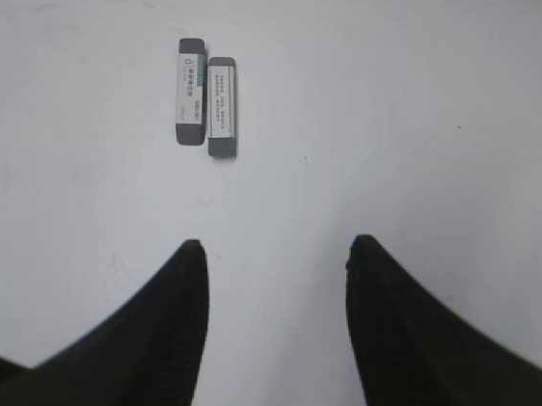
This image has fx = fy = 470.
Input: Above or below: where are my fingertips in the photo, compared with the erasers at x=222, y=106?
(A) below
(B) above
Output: A
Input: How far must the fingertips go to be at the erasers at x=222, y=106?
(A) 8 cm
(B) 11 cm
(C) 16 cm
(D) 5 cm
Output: C
